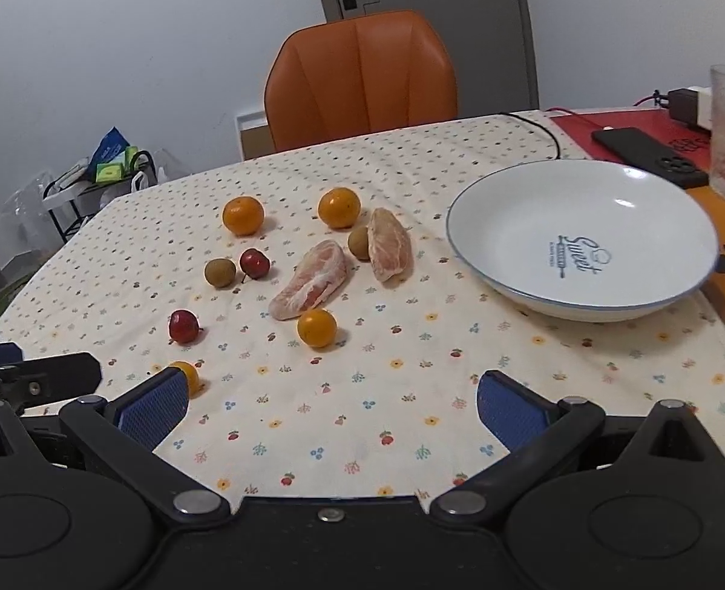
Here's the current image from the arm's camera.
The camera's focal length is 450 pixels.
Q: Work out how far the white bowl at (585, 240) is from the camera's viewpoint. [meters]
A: 0.329 m.
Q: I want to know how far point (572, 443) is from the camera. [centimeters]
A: 7.4 cm.
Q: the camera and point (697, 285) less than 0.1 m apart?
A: No.
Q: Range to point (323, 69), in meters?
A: 1.041 m.
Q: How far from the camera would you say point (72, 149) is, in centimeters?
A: 197.9 cm.
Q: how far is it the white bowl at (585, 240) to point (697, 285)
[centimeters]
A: 12.2 cm.
